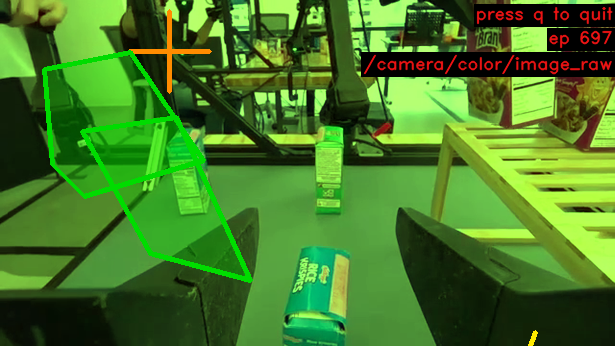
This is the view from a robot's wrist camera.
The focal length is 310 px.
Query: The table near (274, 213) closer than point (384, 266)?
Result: No.
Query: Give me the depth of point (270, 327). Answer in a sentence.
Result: The depth of point (270, 327) is 31.9 centimeters.
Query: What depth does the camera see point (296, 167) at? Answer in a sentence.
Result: Seen from the camera, point (296, 167) lies at a depth of 65.1 centimeters.
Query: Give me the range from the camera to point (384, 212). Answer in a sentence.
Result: The range from the camera to point (384, 212) is 49.6 centimeters.
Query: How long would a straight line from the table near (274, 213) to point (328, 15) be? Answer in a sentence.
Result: distance from the table near (274, 213) to point (328, 15) is roughly 37.7 centimeters
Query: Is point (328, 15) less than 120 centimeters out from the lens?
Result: Yes.
